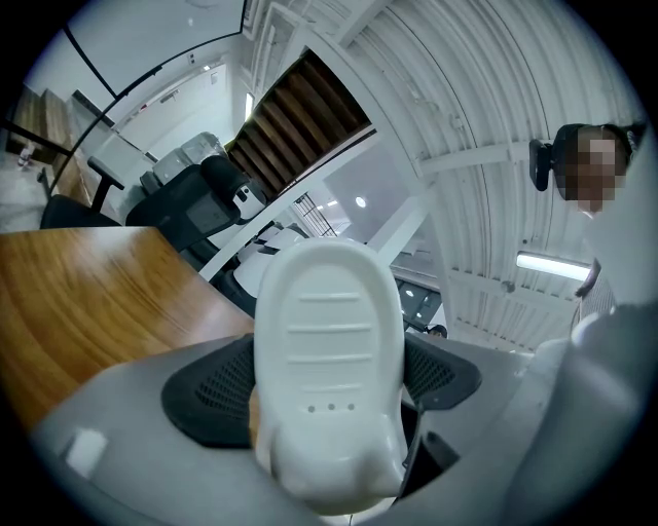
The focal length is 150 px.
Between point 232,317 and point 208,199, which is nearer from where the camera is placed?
point 232,317

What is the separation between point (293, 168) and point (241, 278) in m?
1.86

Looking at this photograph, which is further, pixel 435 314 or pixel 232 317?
pixel 435 314

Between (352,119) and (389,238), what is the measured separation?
1.53 m

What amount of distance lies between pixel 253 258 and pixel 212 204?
854 mm

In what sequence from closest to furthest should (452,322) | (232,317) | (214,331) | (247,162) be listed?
(214,331)
(232,317)
(247,162)
(452,322)

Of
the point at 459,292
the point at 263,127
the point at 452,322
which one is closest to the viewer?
the point at 263,127

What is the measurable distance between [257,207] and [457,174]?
232.8 centimetres

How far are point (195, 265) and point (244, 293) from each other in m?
0.65

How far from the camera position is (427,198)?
1624mm

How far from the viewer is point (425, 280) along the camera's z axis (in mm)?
6349

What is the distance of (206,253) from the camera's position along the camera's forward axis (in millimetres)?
1399

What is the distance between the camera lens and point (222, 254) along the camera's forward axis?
1011mm

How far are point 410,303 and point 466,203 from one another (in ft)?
20.29

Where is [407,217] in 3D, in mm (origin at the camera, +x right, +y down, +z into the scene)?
(821, -462, 1490)

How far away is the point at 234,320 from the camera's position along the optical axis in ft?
1.43

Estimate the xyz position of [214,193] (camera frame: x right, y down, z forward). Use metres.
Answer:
(-0.571, -0.338, 0.634)

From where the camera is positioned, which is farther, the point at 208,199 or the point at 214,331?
the point at 208,199

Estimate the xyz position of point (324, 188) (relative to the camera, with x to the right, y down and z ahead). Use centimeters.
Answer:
(-21.8, -336.8, 676.0)

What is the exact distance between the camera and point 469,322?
2.92m

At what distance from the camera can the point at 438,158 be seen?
126.4cm

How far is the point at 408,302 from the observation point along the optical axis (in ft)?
22.04

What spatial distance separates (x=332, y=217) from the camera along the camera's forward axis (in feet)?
24.31
